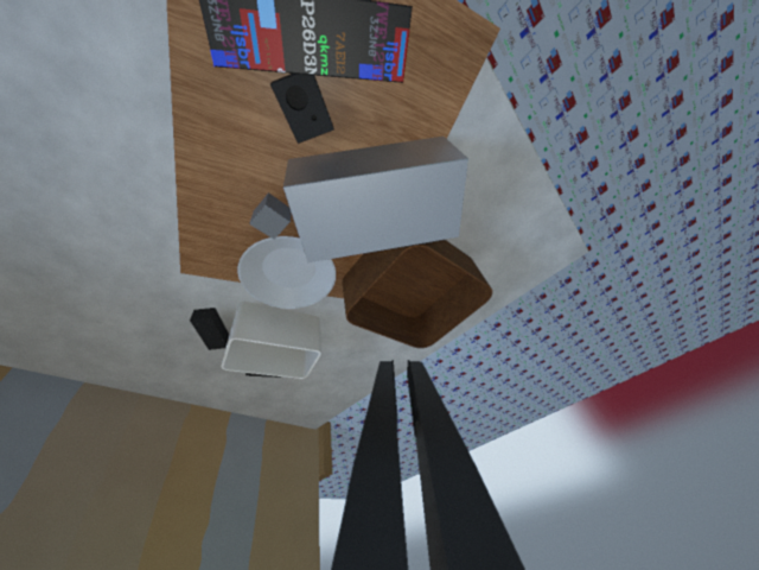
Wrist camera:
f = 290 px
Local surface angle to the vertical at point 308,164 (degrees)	0
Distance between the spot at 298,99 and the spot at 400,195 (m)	0.157
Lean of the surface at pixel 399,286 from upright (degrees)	90
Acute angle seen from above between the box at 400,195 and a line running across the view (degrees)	5
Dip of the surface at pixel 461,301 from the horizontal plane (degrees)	90
